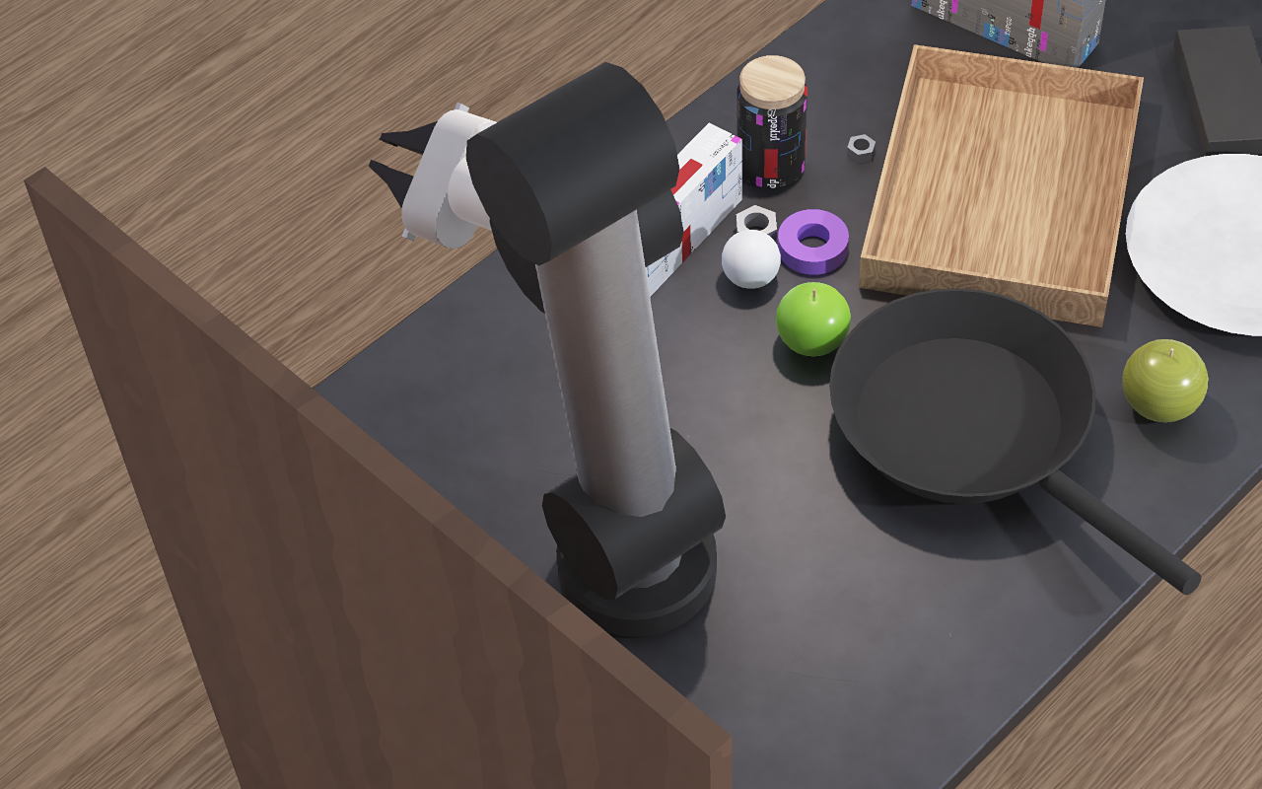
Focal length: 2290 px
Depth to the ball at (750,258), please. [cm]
218

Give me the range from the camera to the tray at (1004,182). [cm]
229

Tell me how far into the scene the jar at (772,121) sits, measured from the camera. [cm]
222

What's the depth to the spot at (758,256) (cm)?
218

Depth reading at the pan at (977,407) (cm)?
212

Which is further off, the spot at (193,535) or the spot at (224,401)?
spot at (193,535)

